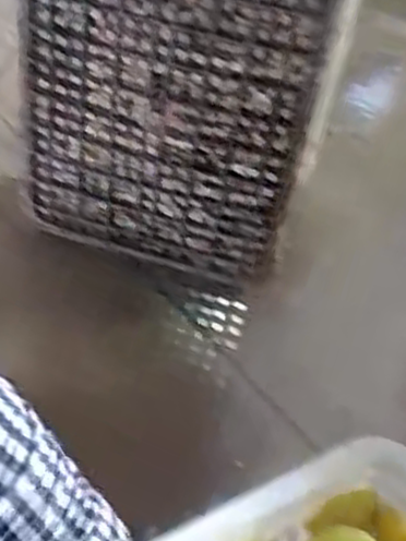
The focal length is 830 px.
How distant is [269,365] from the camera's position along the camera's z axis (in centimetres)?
103.2

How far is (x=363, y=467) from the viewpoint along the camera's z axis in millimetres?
574

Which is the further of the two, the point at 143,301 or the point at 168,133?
the point at 143,301

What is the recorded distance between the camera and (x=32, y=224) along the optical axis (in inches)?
42.55

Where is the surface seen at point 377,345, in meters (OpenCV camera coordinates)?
(0.210, 0.091, 1.021)

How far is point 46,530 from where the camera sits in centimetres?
38.4

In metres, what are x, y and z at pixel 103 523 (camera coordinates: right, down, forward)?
(-0.050, 0.125, 0.410)

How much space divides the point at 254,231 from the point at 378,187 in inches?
8.33

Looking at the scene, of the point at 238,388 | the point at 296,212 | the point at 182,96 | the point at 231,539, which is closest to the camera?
the point at 231,539

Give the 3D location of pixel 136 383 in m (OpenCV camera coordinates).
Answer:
(-0.077, 0.131, 0.965)

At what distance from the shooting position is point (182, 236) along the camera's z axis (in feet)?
3.36

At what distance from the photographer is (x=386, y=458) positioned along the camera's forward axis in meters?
0.57

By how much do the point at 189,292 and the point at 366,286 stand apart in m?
0.22

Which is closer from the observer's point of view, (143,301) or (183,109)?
(183,109)

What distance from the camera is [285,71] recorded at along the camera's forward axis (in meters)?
0.83

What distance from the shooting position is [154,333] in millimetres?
1012

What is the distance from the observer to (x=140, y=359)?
99.0 centimetres

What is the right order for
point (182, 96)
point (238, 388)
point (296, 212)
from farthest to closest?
point (296, 212), point (238, 388), point (182, 96)

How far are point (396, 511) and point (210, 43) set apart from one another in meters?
0.48

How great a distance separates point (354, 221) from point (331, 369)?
0.21m

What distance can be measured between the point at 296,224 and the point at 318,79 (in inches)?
13.34

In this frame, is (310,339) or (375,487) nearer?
(375,487)

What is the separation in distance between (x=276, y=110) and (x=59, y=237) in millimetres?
353
